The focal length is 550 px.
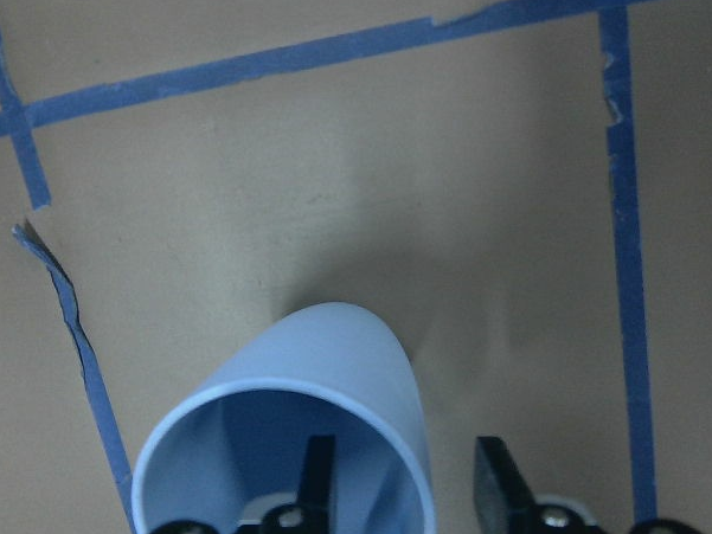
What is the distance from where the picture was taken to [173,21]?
0.710 ft

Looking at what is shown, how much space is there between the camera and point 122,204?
23.6 centimetres

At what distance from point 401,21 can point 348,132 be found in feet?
0.147

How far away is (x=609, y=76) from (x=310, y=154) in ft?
0.382

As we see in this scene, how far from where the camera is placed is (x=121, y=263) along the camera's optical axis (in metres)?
0.243

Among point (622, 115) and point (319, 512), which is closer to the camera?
point (319, 512)

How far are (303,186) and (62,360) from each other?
0.470 ft

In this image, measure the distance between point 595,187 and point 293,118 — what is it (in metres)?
0.121

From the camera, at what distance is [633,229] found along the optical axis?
0.215 meters

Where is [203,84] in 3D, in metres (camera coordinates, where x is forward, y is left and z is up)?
(0.221, 0.061, 0.073)

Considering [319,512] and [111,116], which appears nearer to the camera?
[319,512]

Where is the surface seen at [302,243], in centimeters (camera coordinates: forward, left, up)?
(23.1, 2.2, 1.0)

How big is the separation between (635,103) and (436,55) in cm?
7.6

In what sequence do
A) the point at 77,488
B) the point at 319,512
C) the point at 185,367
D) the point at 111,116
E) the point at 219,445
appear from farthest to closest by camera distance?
the point at 77,488 → the point at 185,367 → the point at 111,116 → the point at 219,445 → the point at 319,512

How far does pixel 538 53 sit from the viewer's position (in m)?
0.204

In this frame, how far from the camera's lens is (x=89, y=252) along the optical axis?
9.59 inches

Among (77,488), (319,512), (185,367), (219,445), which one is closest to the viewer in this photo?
(319,512)

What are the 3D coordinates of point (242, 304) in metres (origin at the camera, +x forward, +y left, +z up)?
(0.241, 0.050, -0.017)

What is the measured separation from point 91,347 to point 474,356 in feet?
0.571

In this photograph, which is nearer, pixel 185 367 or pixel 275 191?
pixel 275 191

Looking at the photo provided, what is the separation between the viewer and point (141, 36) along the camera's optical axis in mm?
219

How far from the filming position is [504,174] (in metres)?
0.216

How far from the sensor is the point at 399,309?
0.766ft
